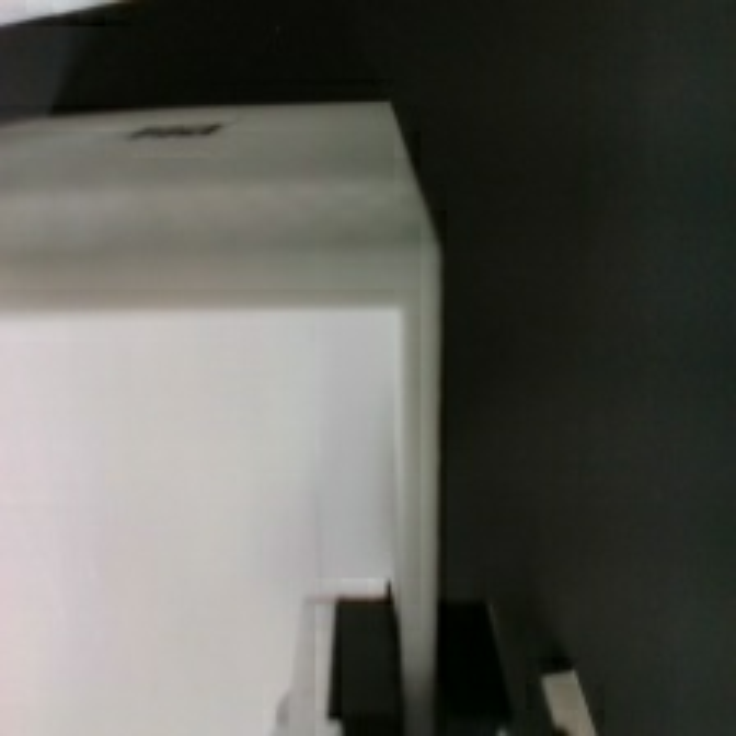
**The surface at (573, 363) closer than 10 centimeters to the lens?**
No.

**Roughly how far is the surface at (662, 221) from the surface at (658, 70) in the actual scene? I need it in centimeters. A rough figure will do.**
Approximately 3 centimeters.

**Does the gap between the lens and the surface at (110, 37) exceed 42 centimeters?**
No.

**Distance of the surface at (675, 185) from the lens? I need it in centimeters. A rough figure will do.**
Approximately 18 centimeters.

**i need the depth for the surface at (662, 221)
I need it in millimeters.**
Approximately 182 millimeters.

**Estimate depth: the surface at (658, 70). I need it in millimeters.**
Approximately 173 millimeters.

